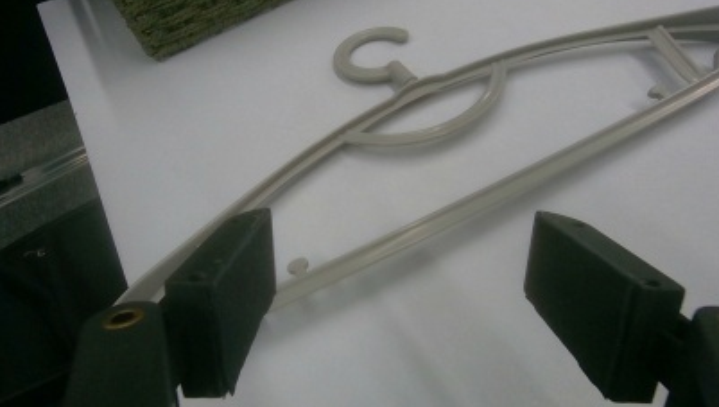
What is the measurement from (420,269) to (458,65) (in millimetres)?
160

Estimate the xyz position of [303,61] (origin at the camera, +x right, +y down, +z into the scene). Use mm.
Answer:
(-43, -110, 302)

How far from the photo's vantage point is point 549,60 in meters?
0.267

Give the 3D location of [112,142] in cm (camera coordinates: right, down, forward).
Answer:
(-17.7, -4.4, 28.1)

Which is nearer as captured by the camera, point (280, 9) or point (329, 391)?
point (329, 391)

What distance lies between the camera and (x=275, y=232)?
0.220 meters

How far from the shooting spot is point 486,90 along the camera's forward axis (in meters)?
0.247

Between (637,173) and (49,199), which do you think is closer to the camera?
(637,173)

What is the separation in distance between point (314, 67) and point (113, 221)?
0.568ft

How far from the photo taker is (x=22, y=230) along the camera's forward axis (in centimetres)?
112.1

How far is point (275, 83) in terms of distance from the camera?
29.3cm

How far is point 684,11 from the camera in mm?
250

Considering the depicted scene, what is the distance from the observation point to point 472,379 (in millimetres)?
164

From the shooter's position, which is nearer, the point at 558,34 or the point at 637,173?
the point at 637,173

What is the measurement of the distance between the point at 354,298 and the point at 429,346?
0.139 ft

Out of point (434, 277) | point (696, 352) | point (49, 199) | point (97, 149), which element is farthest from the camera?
point (49, 199)

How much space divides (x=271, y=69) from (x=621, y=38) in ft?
0.812

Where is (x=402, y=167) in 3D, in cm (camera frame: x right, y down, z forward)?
(2.6, -2.1, 23.3)

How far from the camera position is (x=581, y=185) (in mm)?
209

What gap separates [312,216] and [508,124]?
0.132 m

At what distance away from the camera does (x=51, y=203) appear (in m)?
1.161

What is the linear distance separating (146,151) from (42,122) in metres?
1.478

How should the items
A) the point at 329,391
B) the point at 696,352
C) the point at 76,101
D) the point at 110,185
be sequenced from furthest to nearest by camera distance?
the point at 76,101, the point at 110,185, the point at 329,391, the point at 696,352
